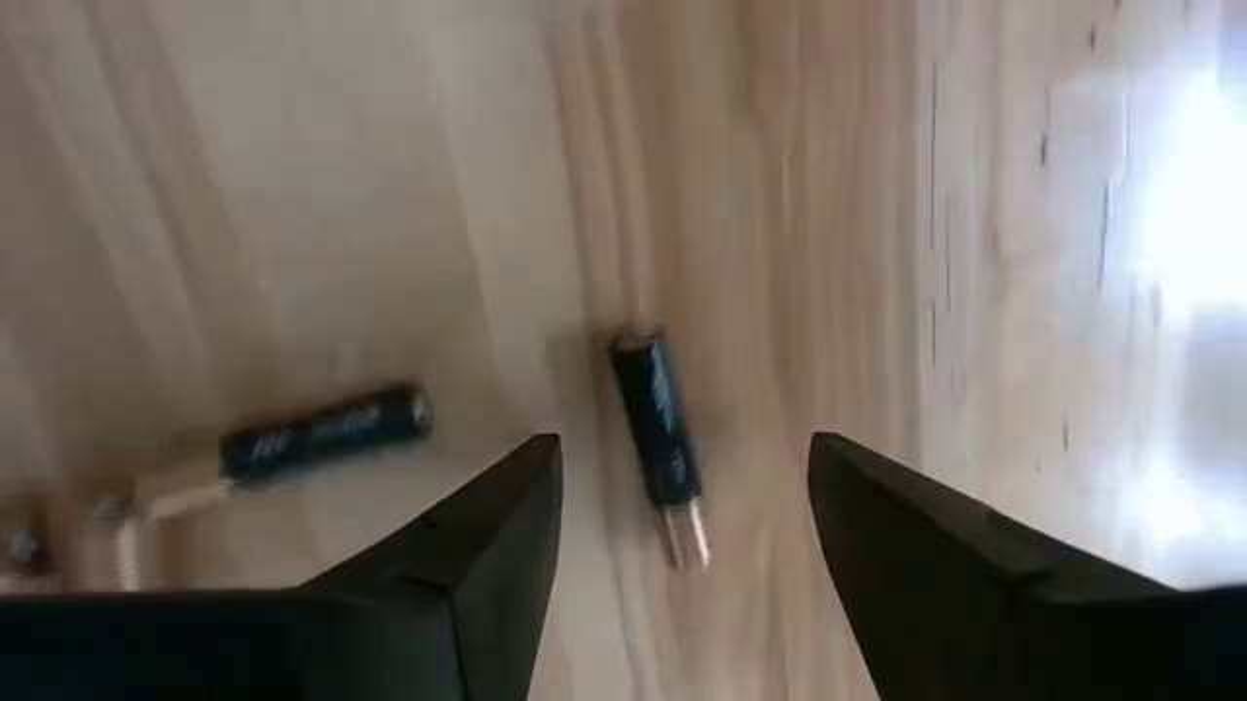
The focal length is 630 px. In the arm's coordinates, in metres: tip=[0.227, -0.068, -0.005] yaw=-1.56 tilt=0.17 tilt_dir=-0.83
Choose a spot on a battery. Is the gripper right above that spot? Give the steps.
Battery: at (643, 363)
Going straight down, the gripper lands at: (682, 449)
Error right in the picture ≈ -0.007 m
Error up in the picture ≈ 0.016 m
Picture right, in the arm's axes = (cos(yaw), sin(yaw)) = (cos(-1.56), sin(-1.56)) = (0.011, -1.000)
Picture up, in the arm's axes = (-sin(yaw), cos(yaw)) = (1.000, 0.011)
Move = error right × picture right + error up × picture up = -0.007 × (0.011, -1.000) + 0.016 × (1.000, 0.011) = (0.016, 0.007) m
Target = tip + move = (0.227, -0.068) + (0.016, 0.007) = (0.243, -0.061) m
Length of the move = √(0.016² + 0.007²) = 0.017 m
Lined up (within 0.02 m)? 0.017 < 0.02, so yes
